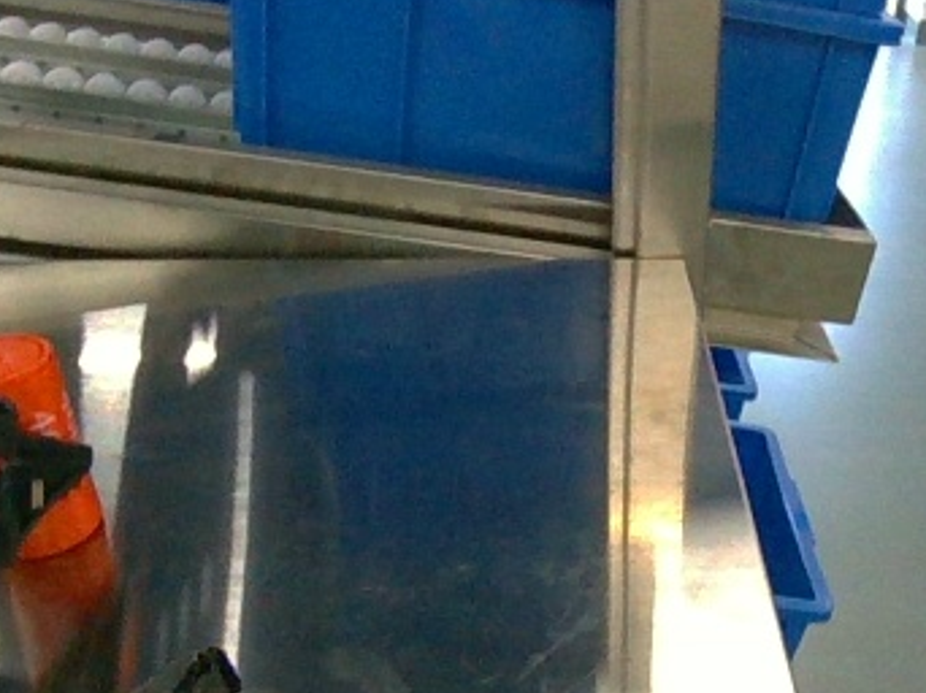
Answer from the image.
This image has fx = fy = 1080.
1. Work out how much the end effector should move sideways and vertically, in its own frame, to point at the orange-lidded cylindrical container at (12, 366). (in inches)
Shift 9.0 inches to the left and 4.6 inches down.
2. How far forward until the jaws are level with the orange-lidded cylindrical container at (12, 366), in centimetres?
Something like 29.6 centimetres.
